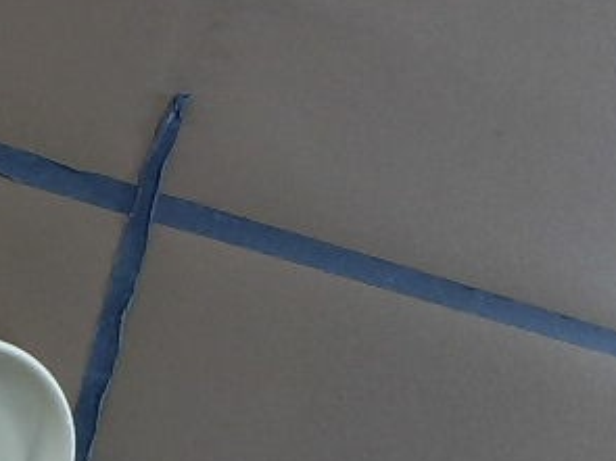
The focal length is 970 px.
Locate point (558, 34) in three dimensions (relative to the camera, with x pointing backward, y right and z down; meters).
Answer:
(-0.399, 0.099, -0.079)

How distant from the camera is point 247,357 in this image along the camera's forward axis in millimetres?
334

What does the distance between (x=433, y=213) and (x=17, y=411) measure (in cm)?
16.9

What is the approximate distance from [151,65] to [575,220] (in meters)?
0.192

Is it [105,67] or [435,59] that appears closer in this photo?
[105,67]

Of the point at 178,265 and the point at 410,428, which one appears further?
the point at 410,428

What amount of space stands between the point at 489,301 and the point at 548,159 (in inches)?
2.45

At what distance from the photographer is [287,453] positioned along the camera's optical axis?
34.4 centimetres

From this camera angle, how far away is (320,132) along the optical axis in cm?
34.4

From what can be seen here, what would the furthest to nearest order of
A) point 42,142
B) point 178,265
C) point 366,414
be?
point 366,414 > point 178,265 > point 42,142

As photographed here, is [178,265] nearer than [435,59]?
Yes

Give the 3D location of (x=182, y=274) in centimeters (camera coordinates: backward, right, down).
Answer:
(-31.9, -4.1, 1.5)

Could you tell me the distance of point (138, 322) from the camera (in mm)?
312

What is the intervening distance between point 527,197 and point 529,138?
0.023 metres

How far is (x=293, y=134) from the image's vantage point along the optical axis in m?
0.339

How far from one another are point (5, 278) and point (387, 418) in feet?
0.498

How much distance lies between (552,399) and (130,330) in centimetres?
18.3

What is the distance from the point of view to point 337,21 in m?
0.345

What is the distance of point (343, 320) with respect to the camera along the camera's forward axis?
0.353m

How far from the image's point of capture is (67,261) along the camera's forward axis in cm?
29.8

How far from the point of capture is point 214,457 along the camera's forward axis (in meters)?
0.329

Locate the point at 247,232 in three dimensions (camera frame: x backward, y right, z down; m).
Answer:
(-0.331, -0.021, 0.001)

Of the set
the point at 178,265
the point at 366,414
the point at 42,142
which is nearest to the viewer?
the point at 42,142
